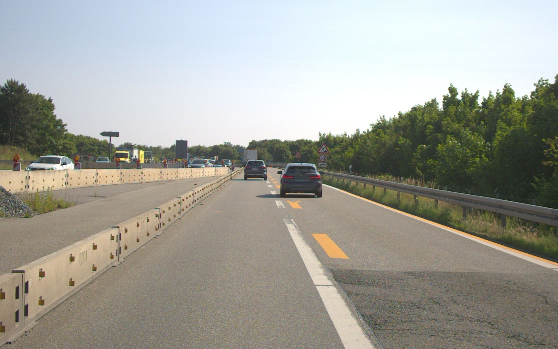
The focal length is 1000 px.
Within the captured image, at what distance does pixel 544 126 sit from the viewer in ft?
120

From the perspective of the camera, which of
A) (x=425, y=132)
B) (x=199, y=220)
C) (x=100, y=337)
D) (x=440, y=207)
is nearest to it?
(x=100, y=337)

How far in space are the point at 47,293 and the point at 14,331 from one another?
4.83 feet

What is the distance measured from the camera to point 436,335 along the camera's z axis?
8.80 metres

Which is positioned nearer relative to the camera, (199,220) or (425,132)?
(199,220)

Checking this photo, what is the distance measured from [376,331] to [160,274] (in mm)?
4528

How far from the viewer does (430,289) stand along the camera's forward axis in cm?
1215

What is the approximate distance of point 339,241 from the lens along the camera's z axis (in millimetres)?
19009

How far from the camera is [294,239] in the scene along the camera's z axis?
19.2 metres

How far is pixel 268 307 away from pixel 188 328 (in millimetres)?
1546

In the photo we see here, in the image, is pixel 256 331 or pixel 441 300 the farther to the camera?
pixel 441 300

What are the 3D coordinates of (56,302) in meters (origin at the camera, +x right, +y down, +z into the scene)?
(-2.07, 1.23, 9.34)

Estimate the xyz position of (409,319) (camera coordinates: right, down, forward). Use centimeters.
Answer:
(129, 144, 973)

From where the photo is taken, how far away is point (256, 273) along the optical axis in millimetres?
13326

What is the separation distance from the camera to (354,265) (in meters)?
14.5

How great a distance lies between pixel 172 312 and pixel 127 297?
1280 mm

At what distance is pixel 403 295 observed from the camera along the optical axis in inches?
448

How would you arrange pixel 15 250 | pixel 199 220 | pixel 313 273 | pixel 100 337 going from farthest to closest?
1. pixel 199 220
2. pixel 15 250
3. pixel 313 273
4. pixel 100 337

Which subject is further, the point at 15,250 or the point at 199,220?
the point at 199,220

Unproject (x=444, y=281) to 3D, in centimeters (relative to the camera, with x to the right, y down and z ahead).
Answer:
(218, 143, 1294)

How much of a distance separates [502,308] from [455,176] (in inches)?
1471

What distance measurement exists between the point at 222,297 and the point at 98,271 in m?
1.96

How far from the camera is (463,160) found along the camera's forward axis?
45197mm
